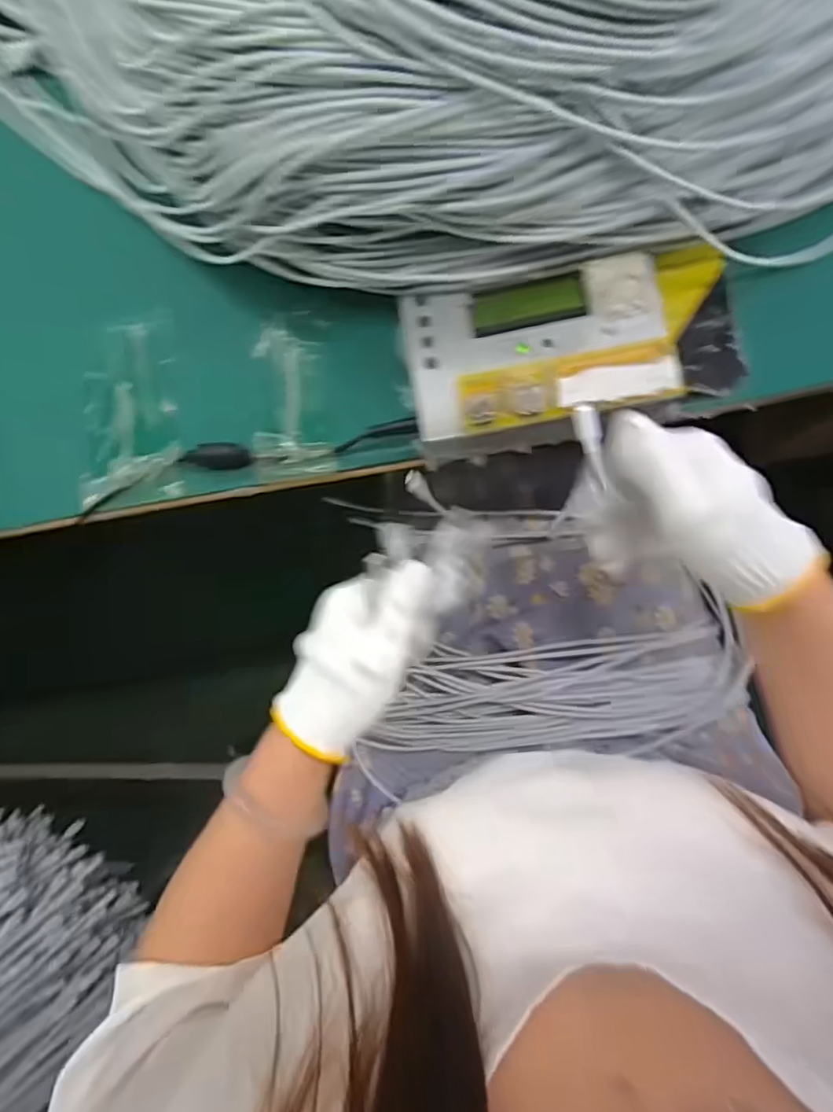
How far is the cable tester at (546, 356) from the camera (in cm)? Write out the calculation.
Endpoints: (408, 380), (668, 329)
Actual size ≈ 15.1 cm
Size in the image = √((668 - 408)² + (380 - 329)²) = 265 px
Focal length ≈ 580 px
Distance = focal length × actual size / size in the image = 580 × 15.1 / 265 = 33.0 cm
